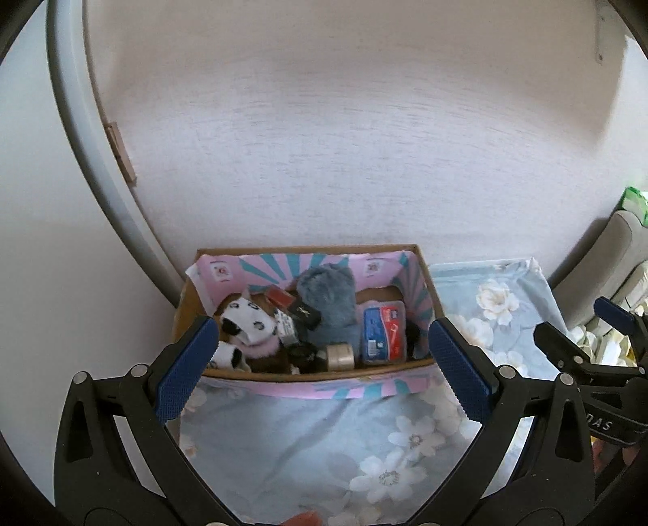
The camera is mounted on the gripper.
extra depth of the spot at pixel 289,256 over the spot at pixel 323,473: 122 millimetres
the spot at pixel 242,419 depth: 273 millimetres
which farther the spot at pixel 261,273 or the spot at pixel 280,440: The spot at pixel 261,273
